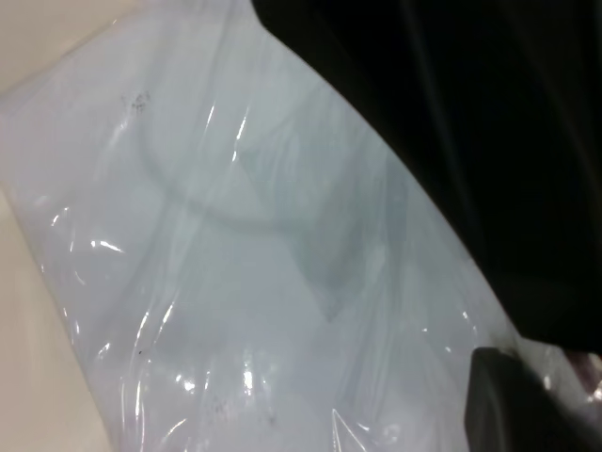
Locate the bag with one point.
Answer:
[235,282]

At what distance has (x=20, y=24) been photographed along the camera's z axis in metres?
0.337

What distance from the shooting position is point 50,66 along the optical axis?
0.325 metres

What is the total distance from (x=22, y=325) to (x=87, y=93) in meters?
0.127

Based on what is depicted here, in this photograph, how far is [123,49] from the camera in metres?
0.318

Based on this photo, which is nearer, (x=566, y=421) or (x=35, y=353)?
(x=566, y=421)

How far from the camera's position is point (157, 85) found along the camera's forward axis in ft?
1.005

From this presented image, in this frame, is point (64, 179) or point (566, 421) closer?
point (566, 421)

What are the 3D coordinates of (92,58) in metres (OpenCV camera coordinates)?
(-0.113, -0.096, 0.321)

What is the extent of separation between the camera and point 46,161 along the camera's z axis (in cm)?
30.8

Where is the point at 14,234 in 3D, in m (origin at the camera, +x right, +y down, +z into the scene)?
(-0.147, 0.002, 0.302)

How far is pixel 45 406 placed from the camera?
0.275 metres

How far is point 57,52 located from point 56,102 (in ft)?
0.104

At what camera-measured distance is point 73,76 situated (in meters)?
0.320

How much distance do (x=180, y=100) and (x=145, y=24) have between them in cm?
5.7

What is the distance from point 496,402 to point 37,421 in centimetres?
24.3

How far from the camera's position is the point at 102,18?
0.327 meters
